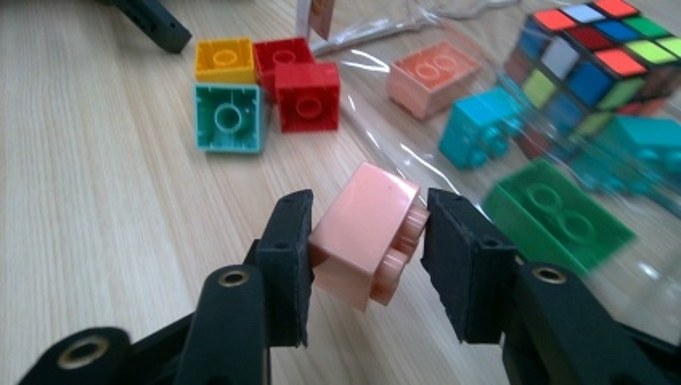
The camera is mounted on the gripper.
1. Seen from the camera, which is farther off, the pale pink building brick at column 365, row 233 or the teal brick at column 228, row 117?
the teal brick
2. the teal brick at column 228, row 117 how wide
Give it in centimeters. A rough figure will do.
3 cm
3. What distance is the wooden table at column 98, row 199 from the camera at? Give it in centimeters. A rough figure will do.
16 cm
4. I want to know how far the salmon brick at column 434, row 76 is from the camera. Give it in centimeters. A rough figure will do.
19 cm
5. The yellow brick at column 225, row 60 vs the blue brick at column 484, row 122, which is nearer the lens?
the blue brick
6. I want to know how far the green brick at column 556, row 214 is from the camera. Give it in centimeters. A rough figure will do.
14 cm
